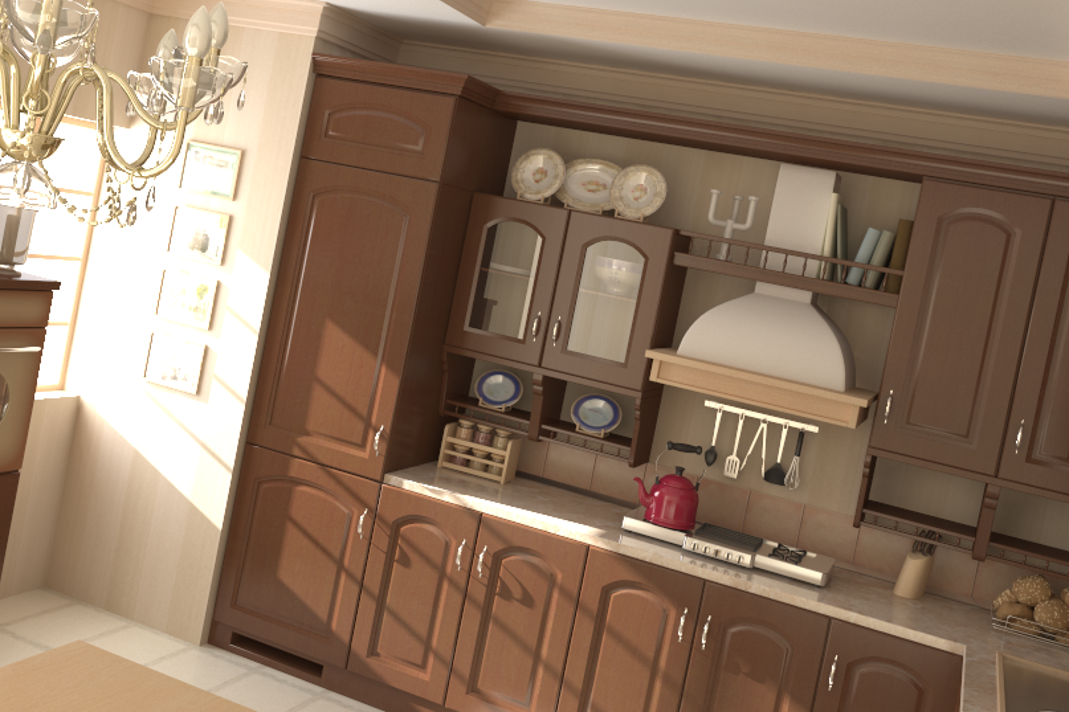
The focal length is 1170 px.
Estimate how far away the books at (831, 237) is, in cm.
418.2
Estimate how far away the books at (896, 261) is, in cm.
408.5
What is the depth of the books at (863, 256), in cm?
413.6
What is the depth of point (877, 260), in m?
4.069
